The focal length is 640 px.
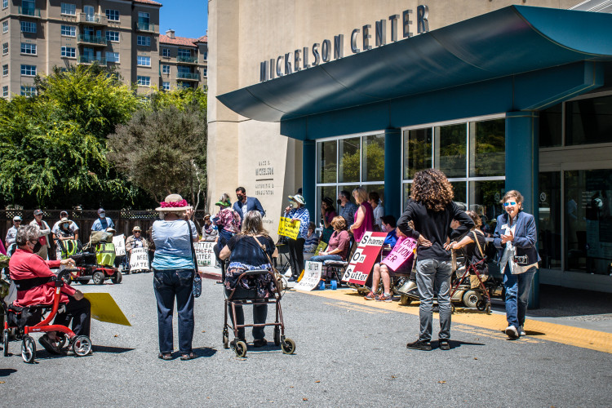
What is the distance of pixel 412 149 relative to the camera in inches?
565

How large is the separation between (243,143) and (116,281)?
858cm

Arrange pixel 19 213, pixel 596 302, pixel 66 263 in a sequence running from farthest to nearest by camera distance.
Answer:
1. pixel 19 213
2. pixel 596 302
3. pixel 66 263

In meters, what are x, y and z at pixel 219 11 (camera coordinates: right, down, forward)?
(-3.19, -7.15, 23.56)

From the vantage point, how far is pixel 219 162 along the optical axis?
927 inches

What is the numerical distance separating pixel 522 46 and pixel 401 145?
544cm

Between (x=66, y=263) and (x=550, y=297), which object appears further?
(x=550, y=297)

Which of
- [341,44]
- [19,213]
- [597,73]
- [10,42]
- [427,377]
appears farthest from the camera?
[10,42]

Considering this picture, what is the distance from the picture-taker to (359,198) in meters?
13.6

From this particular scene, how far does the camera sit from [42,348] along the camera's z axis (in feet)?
26.0

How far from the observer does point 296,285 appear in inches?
548

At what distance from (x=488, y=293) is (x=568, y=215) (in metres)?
4.20

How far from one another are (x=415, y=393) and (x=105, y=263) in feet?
42.6

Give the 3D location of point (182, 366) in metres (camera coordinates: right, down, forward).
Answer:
(-1.31, 1.73, 6.75)

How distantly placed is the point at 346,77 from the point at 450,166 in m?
2.84

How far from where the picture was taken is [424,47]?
35.4ft

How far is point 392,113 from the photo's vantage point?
563 inches

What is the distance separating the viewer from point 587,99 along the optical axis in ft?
43.1

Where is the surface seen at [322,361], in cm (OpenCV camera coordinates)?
(18, 171, 690)

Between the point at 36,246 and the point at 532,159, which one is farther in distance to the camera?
the point at 532,159

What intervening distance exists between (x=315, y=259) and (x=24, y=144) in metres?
26.5

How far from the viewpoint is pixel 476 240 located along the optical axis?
10266mm
